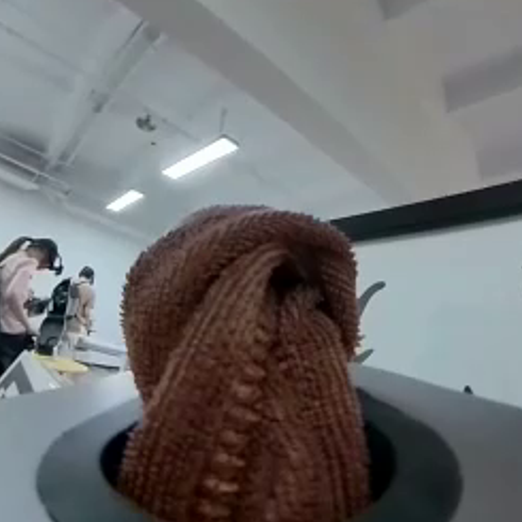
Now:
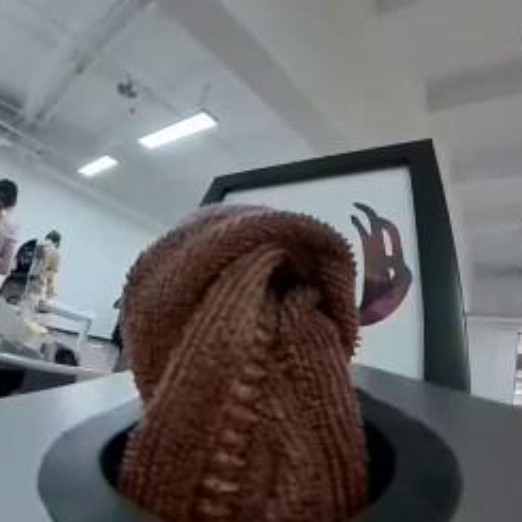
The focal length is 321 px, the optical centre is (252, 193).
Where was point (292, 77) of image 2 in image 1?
[310, 92]
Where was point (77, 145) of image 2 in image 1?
[103, 182]
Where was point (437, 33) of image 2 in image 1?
[448, 29]
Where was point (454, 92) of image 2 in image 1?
[473, 87]
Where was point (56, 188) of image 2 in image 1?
[87, 226]
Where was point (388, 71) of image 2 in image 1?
[404, 74]
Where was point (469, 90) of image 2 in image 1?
[488, 83]
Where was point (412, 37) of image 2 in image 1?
[423, 37]
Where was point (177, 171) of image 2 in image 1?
[204, 199]
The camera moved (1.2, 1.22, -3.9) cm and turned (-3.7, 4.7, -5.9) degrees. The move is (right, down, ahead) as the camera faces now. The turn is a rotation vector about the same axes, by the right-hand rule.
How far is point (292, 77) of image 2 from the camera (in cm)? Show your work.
Match in image 1: (310, 92)
Lens distortion: small
With the camera's turn undone = (310, 92) rotated by (3.7, -4.7, 5.9) degrees = (295, 75)
Shift in x = 295 - 292 = 3 px, too small to triangulate
Depth by eye ~ 145.0 cm
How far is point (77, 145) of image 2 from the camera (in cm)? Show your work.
Match in image 1: (103, 182)
Lens distortion: too large to triangulate
Depth by eye ~ 614.8 cm
